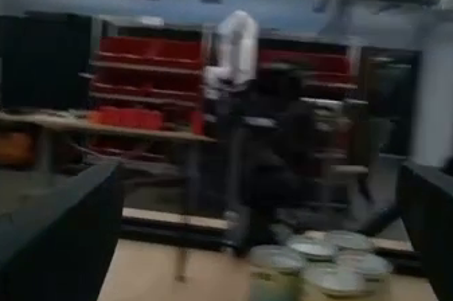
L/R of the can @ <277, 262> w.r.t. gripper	right
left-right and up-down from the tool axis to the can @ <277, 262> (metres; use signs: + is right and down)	(0.042, 0.284)
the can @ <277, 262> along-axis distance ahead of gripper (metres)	0.319
